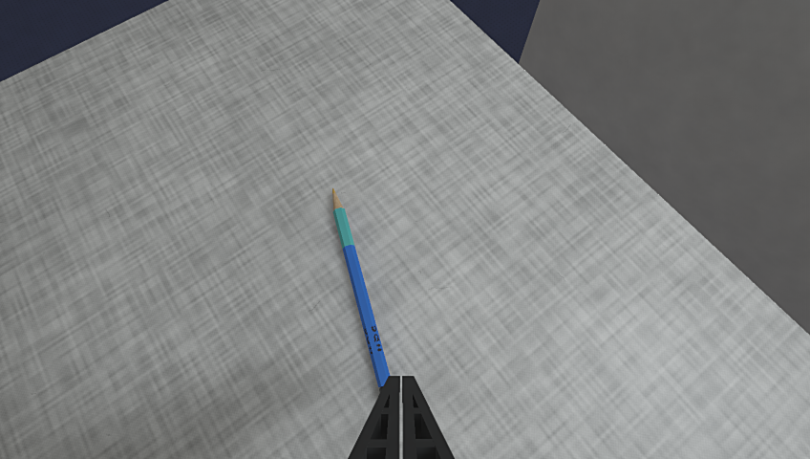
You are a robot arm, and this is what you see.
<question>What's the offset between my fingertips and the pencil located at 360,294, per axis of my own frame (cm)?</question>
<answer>Left 2.2 cm / up 1.7 cm / forward 6.7 cm</answer>
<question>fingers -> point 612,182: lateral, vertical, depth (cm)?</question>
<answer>Right 13.0 cm / up 7.8 cm / forward 9.9 cm</answer>
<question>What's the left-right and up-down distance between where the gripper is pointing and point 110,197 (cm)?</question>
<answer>Left 18.0 cm / up 6.9 cm</answer>
